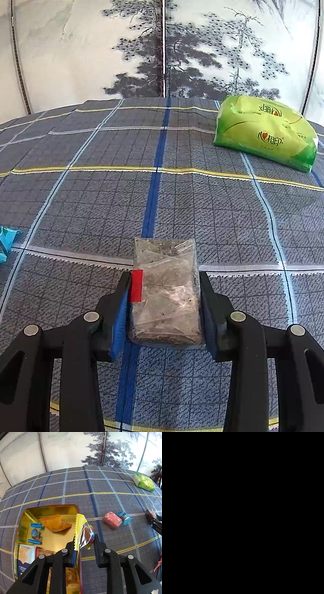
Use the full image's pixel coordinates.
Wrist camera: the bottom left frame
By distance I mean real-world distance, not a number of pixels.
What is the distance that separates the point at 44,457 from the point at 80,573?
739 mm

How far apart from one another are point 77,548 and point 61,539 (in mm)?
129

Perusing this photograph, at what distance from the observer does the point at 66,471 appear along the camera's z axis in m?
0.411

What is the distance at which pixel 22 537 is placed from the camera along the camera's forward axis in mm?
172

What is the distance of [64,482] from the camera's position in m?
0.342

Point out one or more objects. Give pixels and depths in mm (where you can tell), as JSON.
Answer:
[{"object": "yellow-edged clear snack packet", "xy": [83, 531]}, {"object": "red toffee tin", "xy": [52, 510], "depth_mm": 211}, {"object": "pink packet", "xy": [111, 520], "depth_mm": 191}, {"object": "blue packet", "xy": [123, 516], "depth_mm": 196}]

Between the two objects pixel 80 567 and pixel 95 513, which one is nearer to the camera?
pixel 80 567

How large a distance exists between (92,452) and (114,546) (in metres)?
0.640

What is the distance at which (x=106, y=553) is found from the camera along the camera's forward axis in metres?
0.068

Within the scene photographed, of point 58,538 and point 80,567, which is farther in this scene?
point 58,538

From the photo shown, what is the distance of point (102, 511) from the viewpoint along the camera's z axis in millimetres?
239

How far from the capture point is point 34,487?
0.348 metres

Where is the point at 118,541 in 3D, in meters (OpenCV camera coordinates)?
(0.103, 0.078, 0.181)

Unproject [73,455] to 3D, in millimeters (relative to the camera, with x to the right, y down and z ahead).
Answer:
(-67, -459, 487)

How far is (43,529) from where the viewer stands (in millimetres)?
211

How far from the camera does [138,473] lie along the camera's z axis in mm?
439

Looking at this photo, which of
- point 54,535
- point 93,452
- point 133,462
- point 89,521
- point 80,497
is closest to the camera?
point 54,535

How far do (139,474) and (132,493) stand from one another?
371mm
